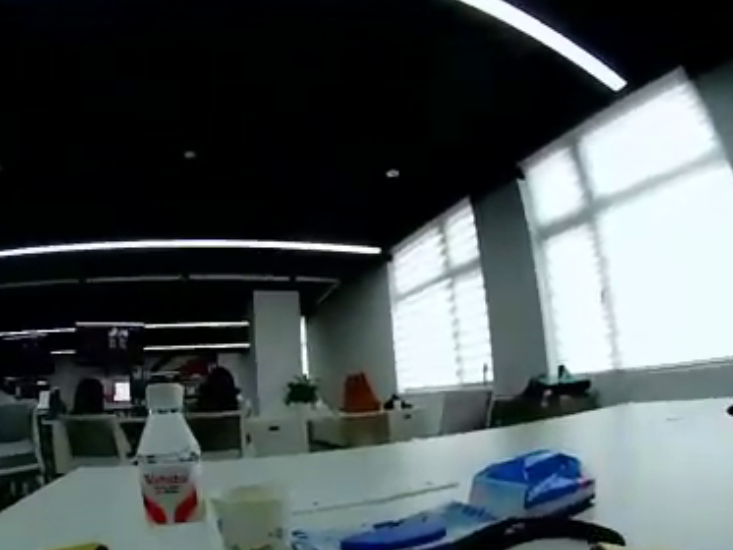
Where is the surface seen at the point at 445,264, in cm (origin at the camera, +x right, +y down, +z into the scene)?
(84.9, -13.0, 450.3)

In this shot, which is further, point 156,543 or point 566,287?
point 566,287

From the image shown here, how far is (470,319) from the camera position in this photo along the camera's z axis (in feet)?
13.217

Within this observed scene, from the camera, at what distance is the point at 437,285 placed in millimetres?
4612

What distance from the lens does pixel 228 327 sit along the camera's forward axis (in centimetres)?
545.7

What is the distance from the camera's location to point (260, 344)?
5266 mm

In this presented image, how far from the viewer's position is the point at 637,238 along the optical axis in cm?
230.5

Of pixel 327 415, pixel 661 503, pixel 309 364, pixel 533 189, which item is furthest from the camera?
pixel 309 364

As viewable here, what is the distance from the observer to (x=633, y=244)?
2329 mm

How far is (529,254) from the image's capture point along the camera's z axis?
3.239 m

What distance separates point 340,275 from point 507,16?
15.204 ft

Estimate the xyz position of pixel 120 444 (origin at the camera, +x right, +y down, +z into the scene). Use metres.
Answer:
(-1.666, 1.063, 2.281)

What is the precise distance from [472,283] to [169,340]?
3879 mm

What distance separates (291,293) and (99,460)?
370.8cm

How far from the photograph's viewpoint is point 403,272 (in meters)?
5.414

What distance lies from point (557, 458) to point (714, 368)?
6.762 feet

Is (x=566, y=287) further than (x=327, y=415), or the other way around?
(x=327, y=415)

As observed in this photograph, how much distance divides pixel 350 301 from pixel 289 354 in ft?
3.978

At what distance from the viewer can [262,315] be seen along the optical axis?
540.3cm

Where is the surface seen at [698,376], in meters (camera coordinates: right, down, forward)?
(1.861, 0.443, 1.733)

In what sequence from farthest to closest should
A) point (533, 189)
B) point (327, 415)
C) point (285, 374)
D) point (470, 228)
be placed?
point (285, 374) → point (470, 228) → point (327, 415) → point (533, 189)

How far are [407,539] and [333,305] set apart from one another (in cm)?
569.4

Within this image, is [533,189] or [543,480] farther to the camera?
[533,189]
